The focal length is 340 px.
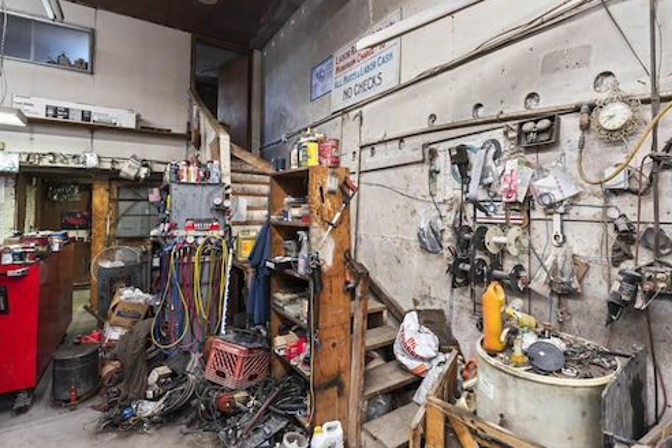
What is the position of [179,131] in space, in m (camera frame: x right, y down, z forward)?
(-2.86, -1.75, 6.62)

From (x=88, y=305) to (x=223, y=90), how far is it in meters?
4.65

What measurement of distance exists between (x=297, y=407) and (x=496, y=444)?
1.54m

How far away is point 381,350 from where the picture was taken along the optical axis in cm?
289

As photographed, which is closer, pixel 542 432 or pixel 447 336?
pixel 542 432

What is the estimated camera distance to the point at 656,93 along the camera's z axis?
4.86 ft

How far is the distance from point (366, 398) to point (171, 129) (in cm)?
604

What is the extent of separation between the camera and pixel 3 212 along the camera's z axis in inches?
220

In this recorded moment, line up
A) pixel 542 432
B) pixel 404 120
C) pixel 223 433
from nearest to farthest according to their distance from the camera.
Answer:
pixel 542 432 → pixel 223 433 → pixel 404 120

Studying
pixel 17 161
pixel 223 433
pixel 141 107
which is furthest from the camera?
pixel 141 107

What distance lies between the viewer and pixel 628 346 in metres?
1.69

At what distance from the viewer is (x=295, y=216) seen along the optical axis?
103 inches

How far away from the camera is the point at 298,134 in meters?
5.08

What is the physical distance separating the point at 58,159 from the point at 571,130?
6.54 metres

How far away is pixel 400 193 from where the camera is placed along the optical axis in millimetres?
3080

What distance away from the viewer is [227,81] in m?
7.39

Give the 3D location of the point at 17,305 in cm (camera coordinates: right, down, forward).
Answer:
(-241, 60, 296)

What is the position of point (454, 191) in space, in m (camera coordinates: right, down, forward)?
(0.92, -0.25, 2.56)

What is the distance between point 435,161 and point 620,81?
51.6 inches

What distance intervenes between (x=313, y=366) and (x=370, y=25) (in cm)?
335

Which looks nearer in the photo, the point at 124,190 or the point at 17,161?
the point at 17,161

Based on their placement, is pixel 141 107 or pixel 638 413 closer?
pixel 638 413

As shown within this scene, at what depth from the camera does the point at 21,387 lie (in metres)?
3.04
